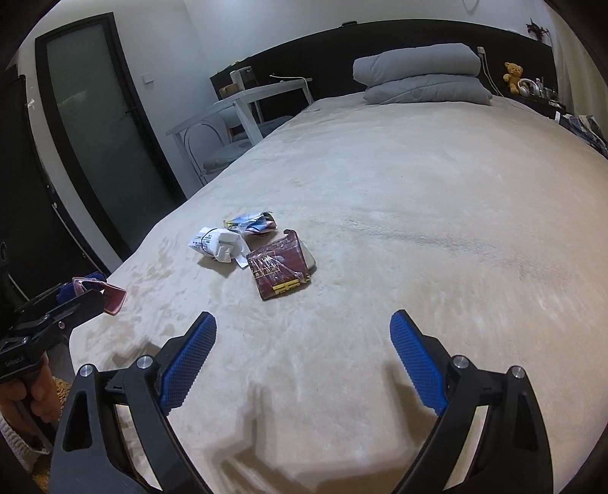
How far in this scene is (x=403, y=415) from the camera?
0.109m

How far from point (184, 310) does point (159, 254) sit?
0.588 feet

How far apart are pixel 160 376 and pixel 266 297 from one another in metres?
0.153

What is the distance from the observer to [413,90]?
0.796 metres

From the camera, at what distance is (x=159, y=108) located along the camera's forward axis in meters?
1.259

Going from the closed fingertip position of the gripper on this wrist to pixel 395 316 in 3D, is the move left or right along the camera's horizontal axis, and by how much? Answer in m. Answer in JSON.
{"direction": "right", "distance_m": 0.048}

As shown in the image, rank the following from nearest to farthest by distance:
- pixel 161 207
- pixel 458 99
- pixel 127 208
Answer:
pixel 458 99 < pixel 127 208 < pixel 161 207

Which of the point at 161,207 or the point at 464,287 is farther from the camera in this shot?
the point at 161,207

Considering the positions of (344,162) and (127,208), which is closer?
(344,162)

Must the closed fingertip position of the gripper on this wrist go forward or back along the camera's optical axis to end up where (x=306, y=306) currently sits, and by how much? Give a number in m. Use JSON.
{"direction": "forward", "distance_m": 0.070}

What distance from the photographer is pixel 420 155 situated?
344 mm

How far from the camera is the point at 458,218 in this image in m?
0.210

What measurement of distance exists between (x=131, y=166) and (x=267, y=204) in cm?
145.9

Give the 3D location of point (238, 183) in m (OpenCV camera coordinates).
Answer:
(-0.130, -0.143, 0.462)

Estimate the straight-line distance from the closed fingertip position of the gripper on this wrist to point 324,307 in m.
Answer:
0.066

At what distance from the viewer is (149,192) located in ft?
4.422

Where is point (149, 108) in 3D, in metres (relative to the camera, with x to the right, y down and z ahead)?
(-1.092, -1.038, 1.183)

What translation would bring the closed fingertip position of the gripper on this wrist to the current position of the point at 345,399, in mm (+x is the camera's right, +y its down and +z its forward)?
(29, 62, 2)

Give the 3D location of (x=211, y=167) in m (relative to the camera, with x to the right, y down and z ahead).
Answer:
(-0.554, -0.522, 1.300)

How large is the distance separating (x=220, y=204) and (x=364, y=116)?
621 mm

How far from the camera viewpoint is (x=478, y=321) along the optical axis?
131 mm

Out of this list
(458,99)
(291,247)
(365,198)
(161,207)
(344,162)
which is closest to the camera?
(291,247)

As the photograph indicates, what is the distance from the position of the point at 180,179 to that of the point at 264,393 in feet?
5.906

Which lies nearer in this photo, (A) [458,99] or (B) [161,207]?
(A) [458,99]

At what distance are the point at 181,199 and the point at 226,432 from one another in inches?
70.23

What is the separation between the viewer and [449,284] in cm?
16.4

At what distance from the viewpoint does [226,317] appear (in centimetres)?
21.4
